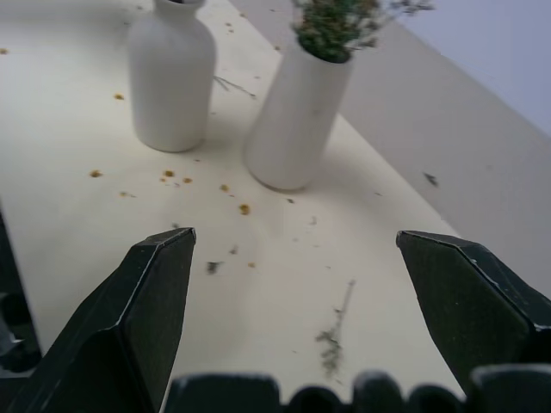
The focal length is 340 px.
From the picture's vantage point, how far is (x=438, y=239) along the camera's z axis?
0.283 ft

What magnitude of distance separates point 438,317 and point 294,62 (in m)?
0.24

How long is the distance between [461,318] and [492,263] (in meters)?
0.01

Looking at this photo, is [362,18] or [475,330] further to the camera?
[362,18]

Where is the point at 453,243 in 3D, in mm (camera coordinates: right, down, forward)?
(43, 9, 80)

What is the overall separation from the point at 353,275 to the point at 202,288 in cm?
13.9

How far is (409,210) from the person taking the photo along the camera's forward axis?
1.321 ft

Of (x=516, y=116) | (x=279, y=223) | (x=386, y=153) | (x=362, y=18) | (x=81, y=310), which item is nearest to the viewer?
(x=81, y=310)

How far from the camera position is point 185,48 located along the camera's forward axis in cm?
27.4

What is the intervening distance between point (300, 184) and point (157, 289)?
0.955 ft

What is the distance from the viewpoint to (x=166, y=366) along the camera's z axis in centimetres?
7.5

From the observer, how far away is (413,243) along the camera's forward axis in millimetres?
98

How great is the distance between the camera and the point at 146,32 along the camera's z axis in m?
0.27

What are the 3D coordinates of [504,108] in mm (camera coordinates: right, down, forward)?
(443, -184, 644)

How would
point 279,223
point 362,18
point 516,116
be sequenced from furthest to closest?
point 516,116
point 279,223
point 362,18

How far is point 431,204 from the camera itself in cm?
42.2

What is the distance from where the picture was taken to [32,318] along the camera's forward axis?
225 mm

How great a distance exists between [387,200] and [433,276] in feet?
1.09

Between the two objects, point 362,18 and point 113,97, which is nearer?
point 362,18

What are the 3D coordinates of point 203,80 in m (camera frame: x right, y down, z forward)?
(-0.061, -0.112, 0.303)

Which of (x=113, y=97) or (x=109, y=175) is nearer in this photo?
(x=109, y=175)

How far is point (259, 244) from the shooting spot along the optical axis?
0.31 metres

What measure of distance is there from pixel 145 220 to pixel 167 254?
228 millimetres
